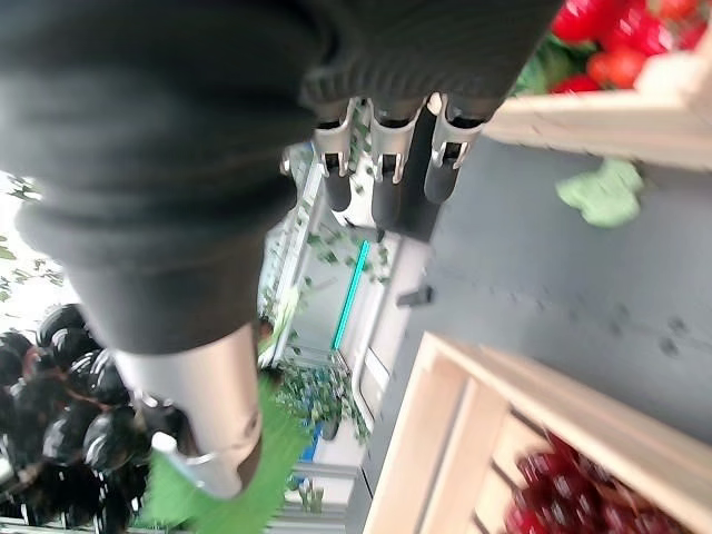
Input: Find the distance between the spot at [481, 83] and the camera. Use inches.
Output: 3.2
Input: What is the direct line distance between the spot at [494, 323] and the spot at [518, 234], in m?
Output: 0.136
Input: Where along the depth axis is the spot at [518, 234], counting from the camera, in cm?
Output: 51.9
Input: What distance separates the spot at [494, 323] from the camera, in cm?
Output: 53.0
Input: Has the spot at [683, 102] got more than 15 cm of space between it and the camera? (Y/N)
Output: Y
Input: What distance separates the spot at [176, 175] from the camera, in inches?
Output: 2.0
